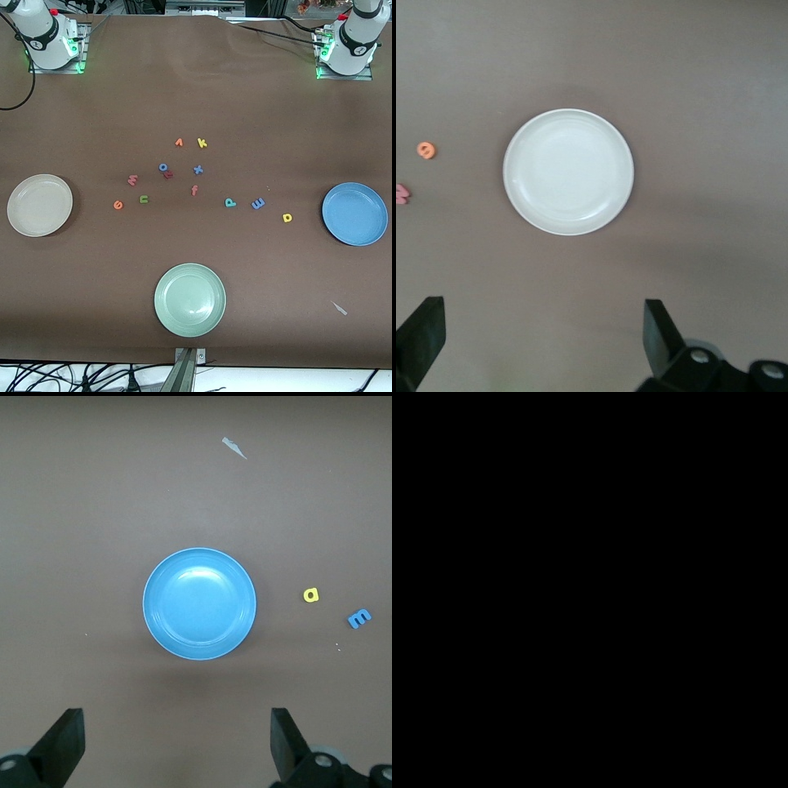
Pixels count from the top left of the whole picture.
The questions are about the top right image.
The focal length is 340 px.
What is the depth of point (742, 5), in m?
0.481
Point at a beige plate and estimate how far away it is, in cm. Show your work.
Location: (568, 171)
Edges: (502, 172), (634, 172)
Span in pixels = 634 - 502 = 132 px
Physical span ≈ 20.1 cm
Distance = focal length * physical span / span in pixels = 340 * 20.1 / 132 = 51.8 cm
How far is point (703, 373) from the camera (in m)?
0.096
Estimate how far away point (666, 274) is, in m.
0.574
